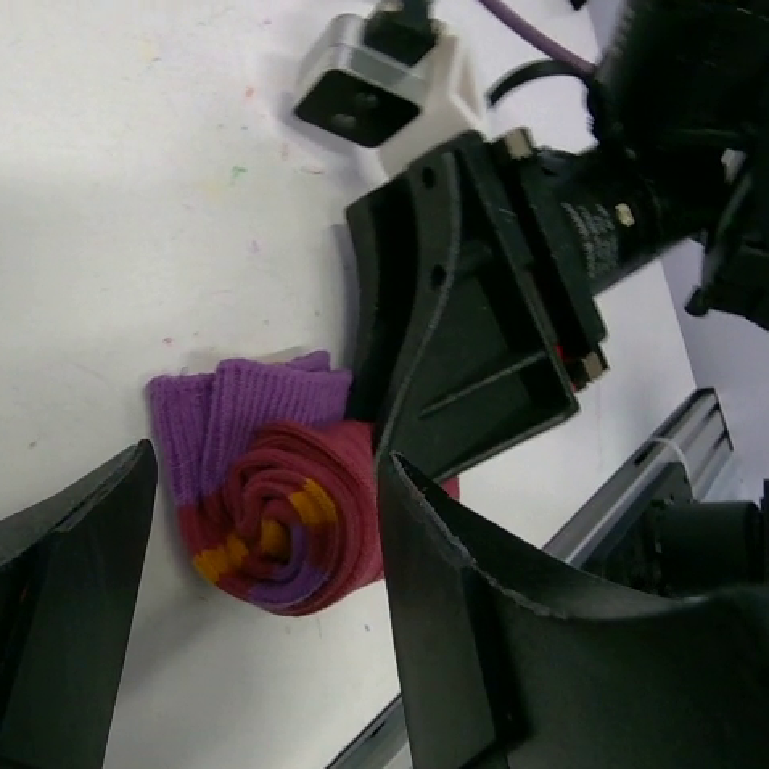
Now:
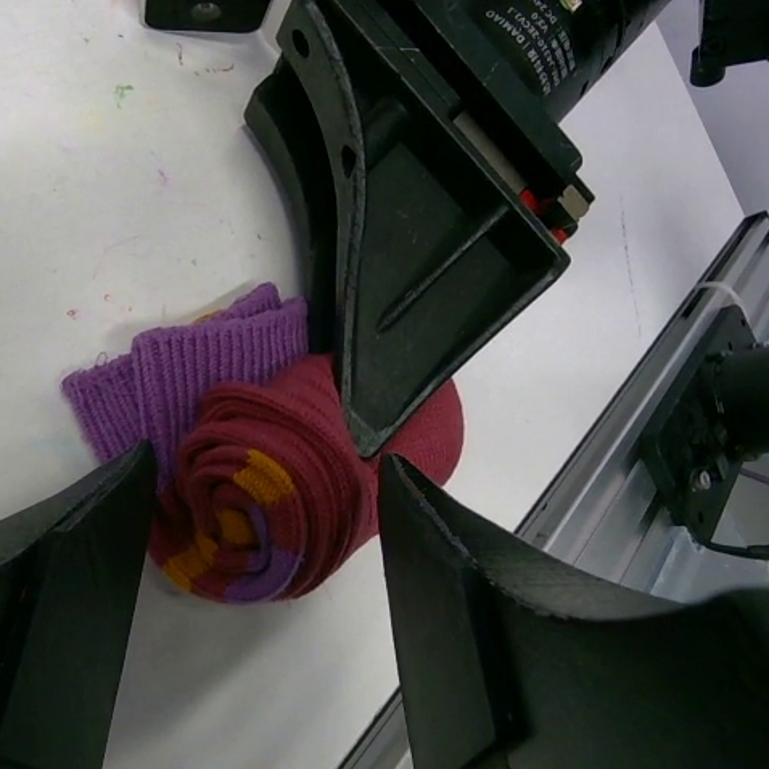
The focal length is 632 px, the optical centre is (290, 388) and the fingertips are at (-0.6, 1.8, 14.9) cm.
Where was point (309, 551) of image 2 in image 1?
[334, 573]
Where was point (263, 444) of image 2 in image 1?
[317, 477]
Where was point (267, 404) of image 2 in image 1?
[321, 448]
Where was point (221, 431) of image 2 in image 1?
[281, 458]
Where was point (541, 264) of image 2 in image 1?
[555, 405]
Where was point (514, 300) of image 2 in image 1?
[527, 426]
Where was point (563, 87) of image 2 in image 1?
[602, 277]
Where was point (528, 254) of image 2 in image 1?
[545, 395]
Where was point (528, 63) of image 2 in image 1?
[583, 250]
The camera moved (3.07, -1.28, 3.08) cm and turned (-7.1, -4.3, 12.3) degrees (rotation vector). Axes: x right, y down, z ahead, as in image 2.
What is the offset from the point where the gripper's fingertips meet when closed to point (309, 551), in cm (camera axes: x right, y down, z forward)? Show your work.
Same point in image 1: (334, 573)
Lens distortion: small
Corrected for the turn = (334, 573) rotated by (7.1, 4.3, -12.3) degrees = (410, 474)
Disparity in x = 410 − 309 = 101 px
Pixels from centre = 410 − 290 = 120 px
Depth = (focal length × move right − pixels from centre × move ahead) / disparity = (632 × 3.07 − 120 × 3.08) / 101 = (1940.24 − 369.6) / 101 = 1570.64 / 101 = 15.6 cm
Right of the camera = (x − centre x) × depth / focal length = (309 − 290) × 15.6 / 632 = 0.5 cm
Down from the camera = (y − centre y) × depth / focal length = (551 − 388) × 15.6 / 632 = 4.0 cm
Offset = (right, down, depth) − fingertips = (0.5, 4.0, 15.6) − (-0.6, 1.8, 14.9) = (1.1, 2.2, 0.7) cm
Would closing now pinch that exact spot? no
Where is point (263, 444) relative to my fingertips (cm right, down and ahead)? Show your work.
Same point in image 1: (317, 477)
Lens distortion: small
Corrected for the turn = (317, 477) rotated by (7.1, 4.3, -12.3) degrees = (374, 386)
Disparity in x = 374 − 263 = 111 px
Pixels from centre = 374 − 290 = 84 px
Depth = (focal length × move right − pixels from centre × move ahead) / disparity = (632 × 3.07 − 84 × 3.08) / 111 = (1940.24 − 258.72) / 111 = 1681.52 / 111 = 15.1 cm
Right of the camera = (x − centre x) × depth / focal length = (263 − 290) × 15.1 / 632 = -0.6 cm
Down from the camera = (y − centre y) × depth / focal length = (444 − 388) × 15.1 / 632 = 1.3 cm
Offset = (right, down, depth) − fingertips = (-0.6, 1.3, 15.1) − (-0.6, 1.8, 14.9) = (0.0, -0.5, 0.2) cm
Would closing now pinch that exact spot? yes
